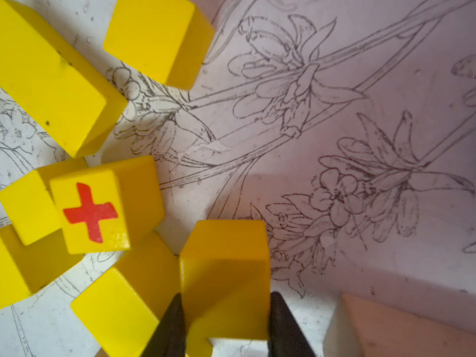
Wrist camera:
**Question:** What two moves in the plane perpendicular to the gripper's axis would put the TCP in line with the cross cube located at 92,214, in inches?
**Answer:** 1.9 in to the left, 1.3 in up.

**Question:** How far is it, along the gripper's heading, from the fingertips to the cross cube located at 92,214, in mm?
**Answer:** 11 mm.

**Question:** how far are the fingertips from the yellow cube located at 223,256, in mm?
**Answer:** 26 mm.

